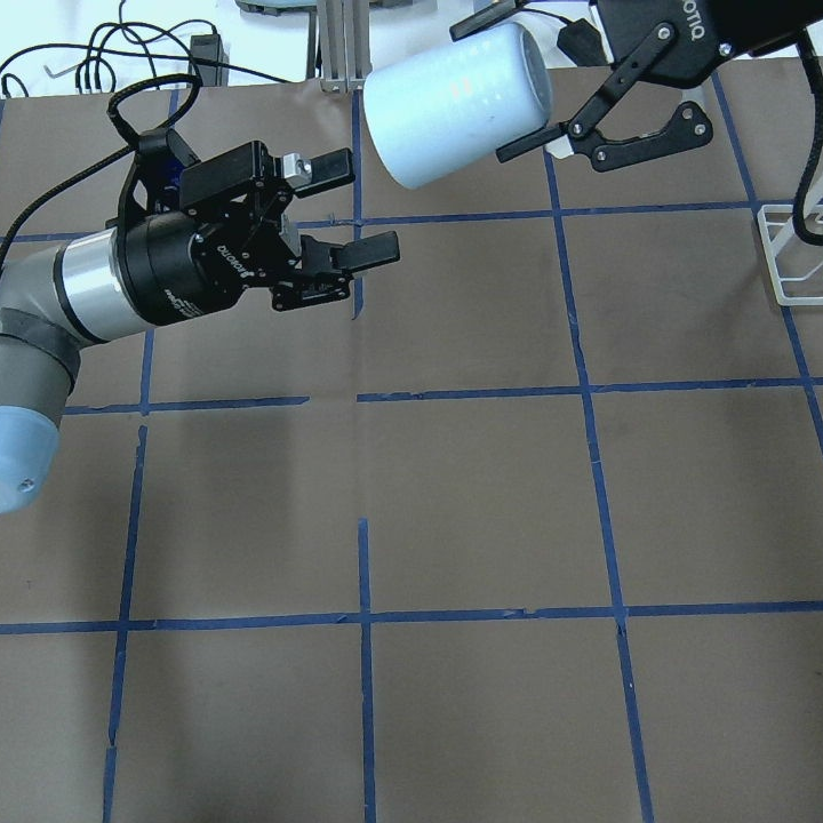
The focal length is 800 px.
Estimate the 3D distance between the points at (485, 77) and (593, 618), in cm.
54.9
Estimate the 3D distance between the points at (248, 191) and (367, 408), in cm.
43.4
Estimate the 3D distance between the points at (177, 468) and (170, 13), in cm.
81.5
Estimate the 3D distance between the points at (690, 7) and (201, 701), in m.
0.675
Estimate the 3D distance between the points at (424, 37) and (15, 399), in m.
0.965
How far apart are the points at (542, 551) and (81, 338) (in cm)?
49.3
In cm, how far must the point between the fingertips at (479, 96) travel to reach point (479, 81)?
3.3
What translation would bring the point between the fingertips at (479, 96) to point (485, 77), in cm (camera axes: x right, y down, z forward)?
-0.3, 0.4, -3.4
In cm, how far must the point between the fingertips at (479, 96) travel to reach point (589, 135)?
6.4
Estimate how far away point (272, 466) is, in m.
0.856
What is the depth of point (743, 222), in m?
0.947
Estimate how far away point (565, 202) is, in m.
0.982
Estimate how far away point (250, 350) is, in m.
0.913
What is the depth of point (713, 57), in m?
0.389
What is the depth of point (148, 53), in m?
1.181
